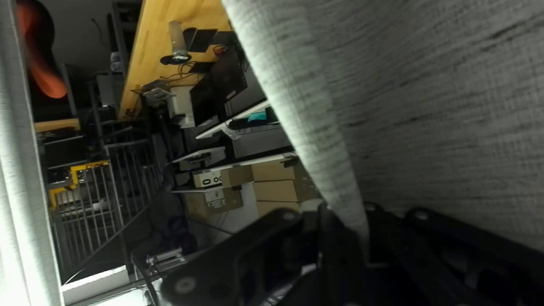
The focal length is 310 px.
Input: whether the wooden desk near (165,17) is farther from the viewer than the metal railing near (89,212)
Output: Nope
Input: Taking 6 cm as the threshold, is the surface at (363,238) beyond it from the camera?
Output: Yep
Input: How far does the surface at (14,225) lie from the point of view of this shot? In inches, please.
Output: 39 in
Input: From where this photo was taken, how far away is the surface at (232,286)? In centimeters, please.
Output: 9 cm
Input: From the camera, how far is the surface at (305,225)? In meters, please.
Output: 0.12 m
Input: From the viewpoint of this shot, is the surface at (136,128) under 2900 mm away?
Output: Nope
